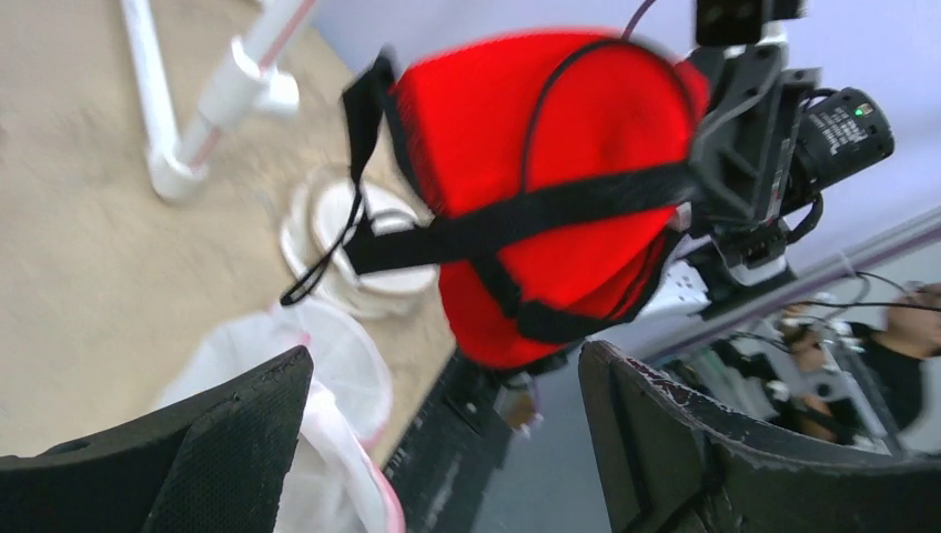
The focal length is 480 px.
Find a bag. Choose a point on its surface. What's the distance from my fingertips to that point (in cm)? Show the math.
Where the fingertips would meet: at (452, 351), depth: about 14.8 cm
Bag: at (544, 119), depth: about 20.2 cm
Ahead = object depth - fingertip depth = 20.2 - 14.8 = 5.4 cm
Right of the fingertips: about 3.6 cm
Down from the fingertips: about -8.9 cm
Distance = sqrt(ahead^2 + right^2 + down^2) = sqrt(5.4^2 + 3.6^2 + (-8.9)^2) = 11.0 cm
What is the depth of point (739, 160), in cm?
25.4
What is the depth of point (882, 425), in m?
0.58
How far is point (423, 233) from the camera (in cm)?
20.0
